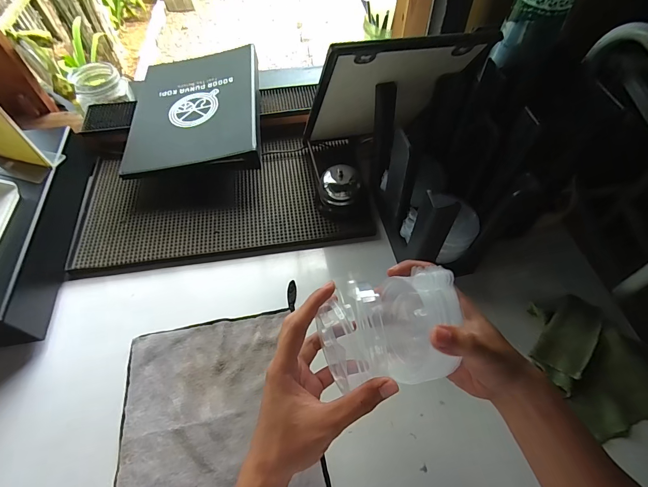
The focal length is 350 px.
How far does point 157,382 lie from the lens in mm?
457

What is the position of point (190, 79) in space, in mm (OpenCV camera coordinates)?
(-271, -332, 702)

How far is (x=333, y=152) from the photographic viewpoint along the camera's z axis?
69.1 centimetres

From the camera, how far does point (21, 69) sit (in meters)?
0.64

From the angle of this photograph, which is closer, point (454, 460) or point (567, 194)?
point (454, 460)

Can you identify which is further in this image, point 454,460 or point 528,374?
point 454,460

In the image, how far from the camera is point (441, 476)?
1.335ft

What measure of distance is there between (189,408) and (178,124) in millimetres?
477

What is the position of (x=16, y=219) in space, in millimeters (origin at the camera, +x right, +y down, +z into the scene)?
(-439, -34, 495)

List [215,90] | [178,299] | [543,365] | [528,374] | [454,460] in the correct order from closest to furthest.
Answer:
[528,374] → [454,460] → [543,365] → [178,299] → [215,90]

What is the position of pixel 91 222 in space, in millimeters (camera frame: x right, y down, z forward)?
(-399, -36, 594)

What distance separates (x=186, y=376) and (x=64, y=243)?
1.030ft

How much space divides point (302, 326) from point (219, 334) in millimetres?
246

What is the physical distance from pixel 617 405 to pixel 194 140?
0.72 metres

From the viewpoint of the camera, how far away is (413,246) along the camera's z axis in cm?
47.3

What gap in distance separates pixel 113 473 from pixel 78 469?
0.141ft

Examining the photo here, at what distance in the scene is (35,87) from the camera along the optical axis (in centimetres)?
67.2

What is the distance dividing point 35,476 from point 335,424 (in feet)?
1.33

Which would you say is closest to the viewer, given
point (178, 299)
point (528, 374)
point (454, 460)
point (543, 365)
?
point (528, 374)

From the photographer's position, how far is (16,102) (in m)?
0.67

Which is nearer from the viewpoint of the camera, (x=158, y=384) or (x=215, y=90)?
(x=158, y=384)

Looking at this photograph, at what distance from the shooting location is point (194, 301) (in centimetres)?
53.7

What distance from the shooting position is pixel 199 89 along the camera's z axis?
27.07 inches
